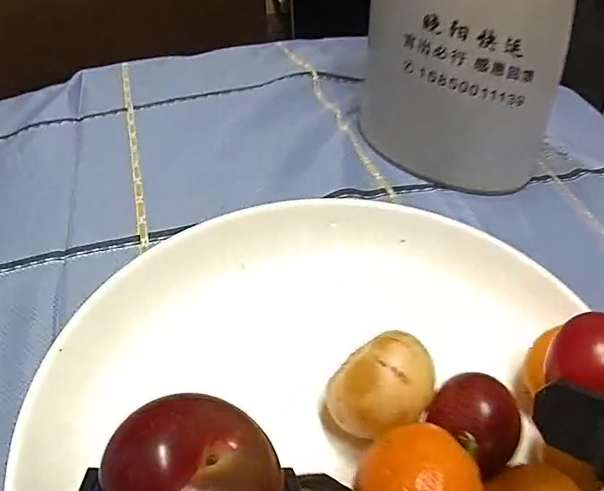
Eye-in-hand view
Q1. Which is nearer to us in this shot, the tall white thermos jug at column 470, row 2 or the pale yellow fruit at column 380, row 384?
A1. the pale yellow fruit

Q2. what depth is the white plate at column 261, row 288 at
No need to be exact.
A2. 23 centimetres

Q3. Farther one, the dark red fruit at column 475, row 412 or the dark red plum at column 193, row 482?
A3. the dark red fruit

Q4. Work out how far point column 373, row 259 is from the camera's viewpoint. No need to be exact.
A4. 25 centimetres

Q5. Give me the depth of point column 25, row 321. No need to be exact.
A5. 22 centimetres

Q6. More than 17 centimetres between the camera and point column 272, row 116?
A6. yes

